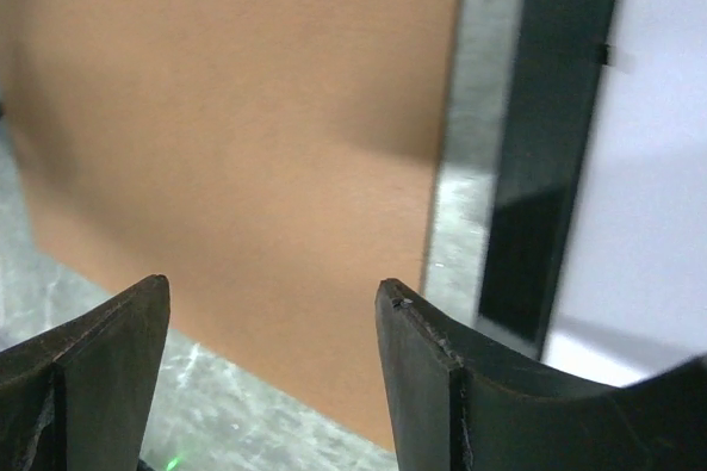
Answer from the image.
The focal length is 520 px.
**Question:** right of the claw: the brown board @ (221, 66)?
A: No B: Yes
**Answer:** A

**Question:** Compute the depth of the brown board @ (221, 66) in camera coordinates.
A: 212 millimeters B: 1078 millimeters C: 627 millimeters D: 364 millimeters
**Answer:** A

